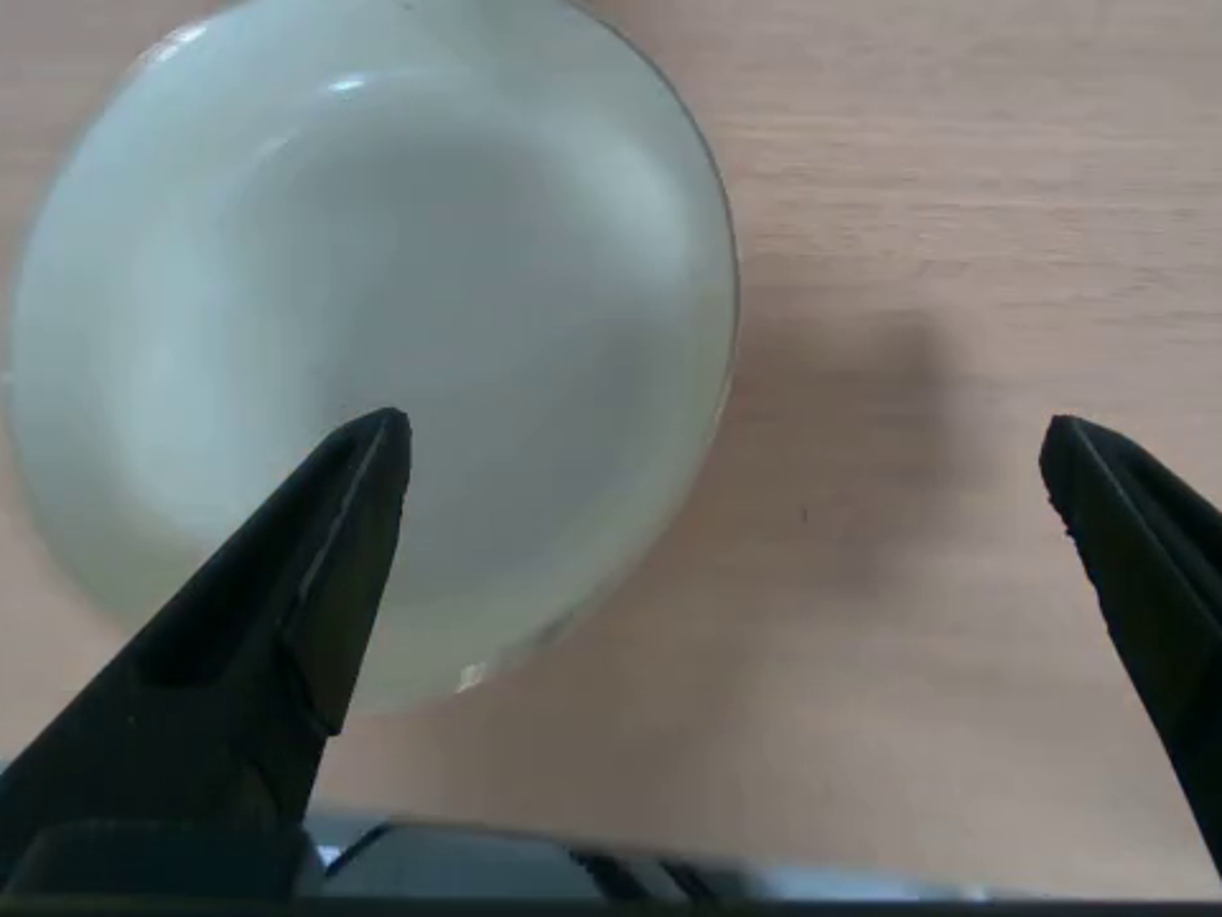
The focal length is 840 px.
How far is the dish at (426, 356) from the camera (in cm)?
17.5
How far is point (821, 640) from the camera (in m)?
0.17
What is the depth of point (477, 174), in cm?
19.1
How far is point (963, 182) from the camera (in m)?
0.18
